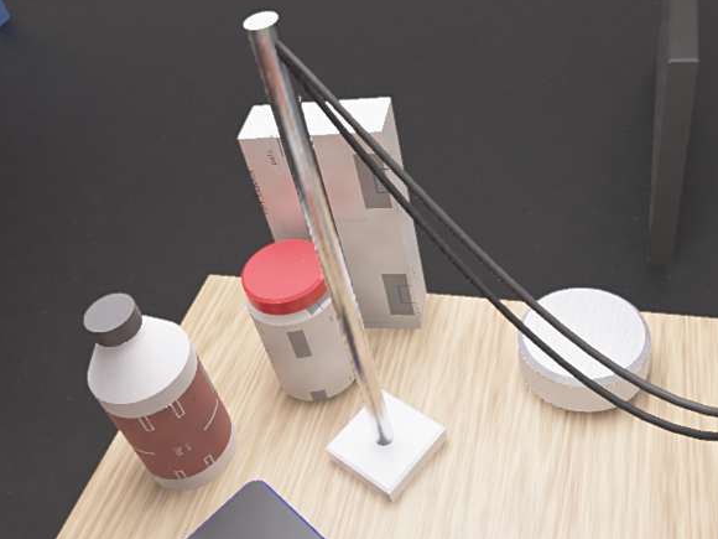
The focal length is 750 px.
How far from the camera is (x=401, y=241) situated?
1.662 ft

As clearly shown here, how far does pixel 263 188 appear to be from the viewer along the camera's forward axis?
1.627ft

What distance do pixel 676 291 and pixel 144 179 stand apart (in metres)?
1.437

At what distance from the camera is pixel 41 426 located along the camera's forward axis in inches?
61.16

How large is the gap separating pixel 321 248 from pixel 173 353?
139mm

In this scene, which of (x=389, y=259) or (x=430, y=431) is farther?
(x=389, y=259)

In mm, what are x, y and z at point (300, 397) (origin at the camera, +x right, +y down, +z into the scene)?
(-42, 91, 534)

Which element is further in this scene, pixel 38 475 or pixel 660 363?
pixel 38 475

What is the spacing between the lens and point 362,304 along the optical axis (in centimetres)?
56.1

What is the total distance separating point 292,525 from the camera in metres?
0.465

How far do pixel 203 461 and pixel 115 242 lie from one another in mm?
1569

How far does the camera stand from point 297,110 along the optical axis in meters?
0.314

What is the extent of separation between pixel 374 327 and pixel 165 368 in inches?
7.29

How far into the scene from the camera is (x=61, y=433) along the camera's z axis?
1.532m

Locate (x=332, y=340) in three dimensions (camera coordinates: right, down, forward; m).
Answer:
(-0.018, 0.047, 0.501)

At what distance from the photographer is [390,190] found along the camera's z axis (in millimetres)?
301

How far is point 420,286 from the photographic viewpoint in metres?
0.566

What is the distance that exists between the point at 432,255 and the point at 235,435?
3.954 feet

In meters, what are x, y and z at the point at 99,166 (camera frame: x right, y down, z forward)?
(-0.776, -0.307, 2.238)

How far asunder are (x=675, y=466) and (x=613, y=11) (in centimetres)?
215.1

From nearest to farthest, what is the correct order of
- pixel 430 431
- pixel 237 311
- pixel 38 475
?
pixel 430 431
pixel 237 311
pixel 38 475

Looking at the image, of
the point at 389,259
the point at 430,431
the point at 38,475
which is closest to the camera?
the point at 430,431
